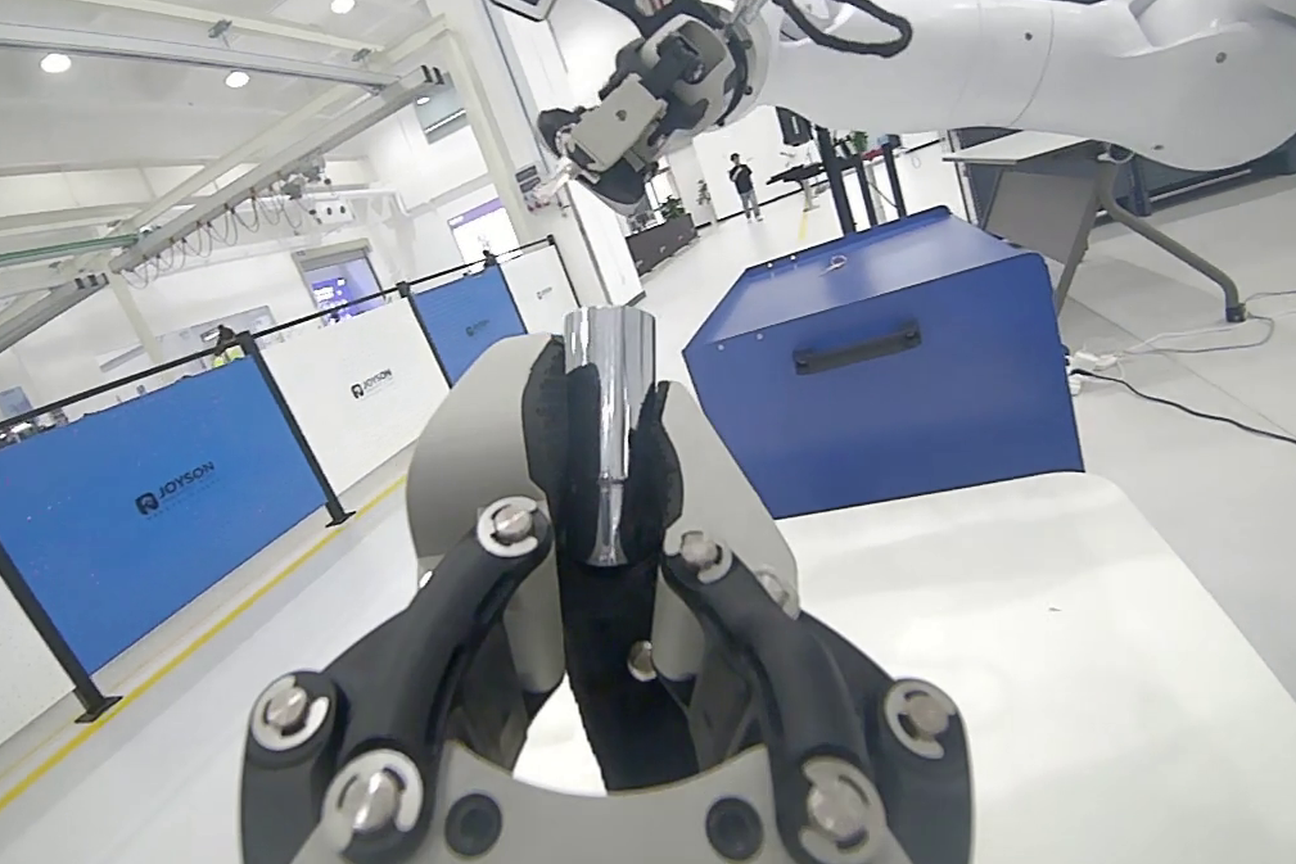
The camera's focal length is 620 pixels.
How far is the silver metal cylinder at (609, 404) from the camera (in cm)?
12.2
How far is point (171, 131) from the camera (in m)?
5.463
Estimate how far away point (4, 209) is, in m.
4.867
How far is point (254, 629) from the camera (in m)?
2.532
